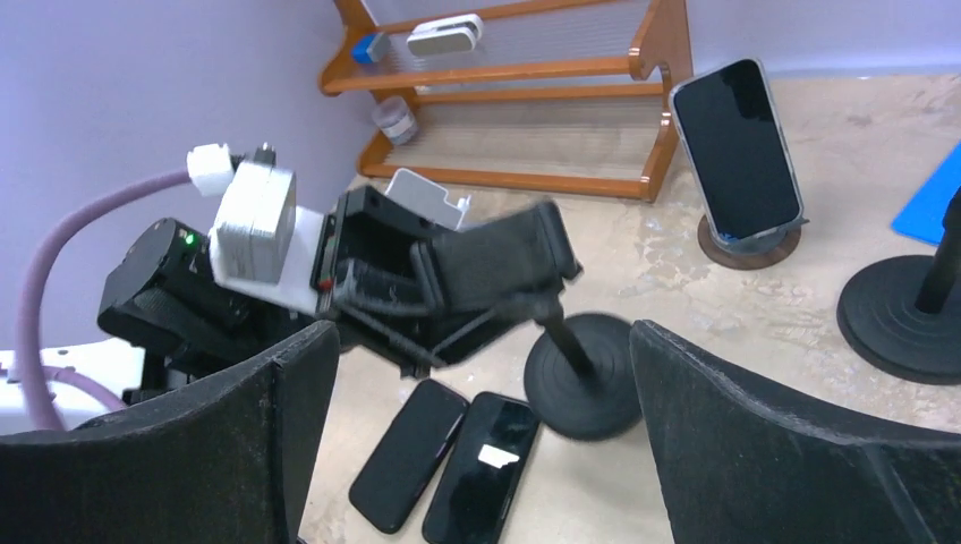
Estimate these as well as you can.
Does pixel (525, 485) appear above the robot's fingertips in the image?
No.
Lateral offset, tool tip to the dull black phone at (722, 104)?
In the left-right direction, the dull black phone at (722, 104) is displaced from the claw by 0.194 m right.
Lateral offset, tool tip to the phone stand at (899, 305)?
In the left-right direction, the phone stand at (899, 305) is displaced from the claw by 0.330 m right.
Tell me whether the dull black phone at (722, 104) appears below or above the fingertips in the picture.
The dull black phone at (722, 104) appears above the fingertips in the picture.
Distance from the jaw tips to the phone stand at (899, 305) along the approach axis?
The axial distance from the jaws to the phone stand at (899, 305) is 0.146 m.
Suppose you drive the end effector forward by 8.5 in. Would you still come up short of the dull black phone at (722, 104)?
Yes.
